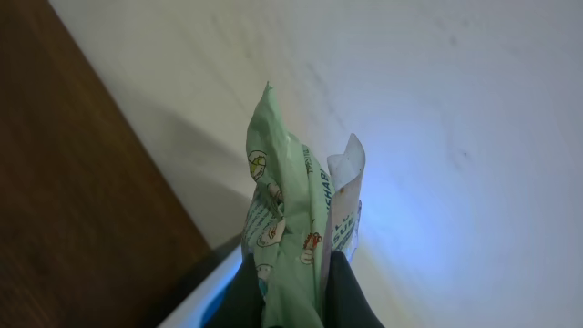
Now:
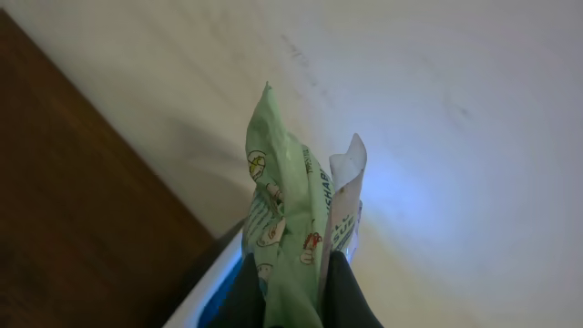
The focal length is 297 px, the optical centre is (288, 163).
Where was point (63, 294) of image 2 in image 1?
[53, 270]
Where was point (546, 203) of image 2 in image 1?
[522, 244]
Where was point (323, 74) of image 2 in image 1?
[333, 99]
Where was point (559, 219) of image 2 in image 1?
[533, 261]
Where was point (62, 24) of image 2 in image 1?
[96, 20]
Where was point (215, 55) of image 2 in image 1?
[235, 68]
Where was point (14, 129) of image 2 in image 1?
[34, 106]
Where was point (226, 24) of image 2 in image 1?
[250, 43]
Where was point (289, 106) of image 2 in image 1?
[297, 124]
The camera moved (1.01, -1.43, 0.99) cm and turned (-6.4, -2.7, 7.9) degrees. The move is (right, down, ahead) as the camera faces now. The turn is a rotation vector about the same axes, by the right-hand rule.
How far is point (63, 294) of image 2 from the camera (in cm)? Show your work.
In image 1: (53, 270)
Lens distortion: small
With the camera's turn undone = (53, 270) rotated by (6.4, 2.7, -7.9) degrees = (96, 259)
Parallax in y = 259 - 294 = -35 px
Pixels from centre = 259 - 163 = 96 px
Depth = (focal length · move down - pixels from centre · move ahead) / parallax = (297 · (-1.43) - 96 · 0.99) / (-35) = (-424.71 - 95.04) / (-35) = -519.75 / (-35) = 14.8 cm
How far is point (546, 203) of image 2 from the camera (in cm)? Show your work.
In image 1: (522, 244)
Lens distortion: small
With the camera's turn undone = (522, 244) rotated by (6.4, 2.7, -7.9) degrees = (548, 178)
Parallax in y = 178 - 203 = -25 px
Pixels from centre = 178 - 163 = 15 px
Depth = (focal length · move down - pixels from centre · move ahead) / parallax = (297 · (-1.43) - 15 · 0.99) / (-25) = (-424.71 - 14.85) / (-25) = -439.56 / (-25) = 17.6 cm
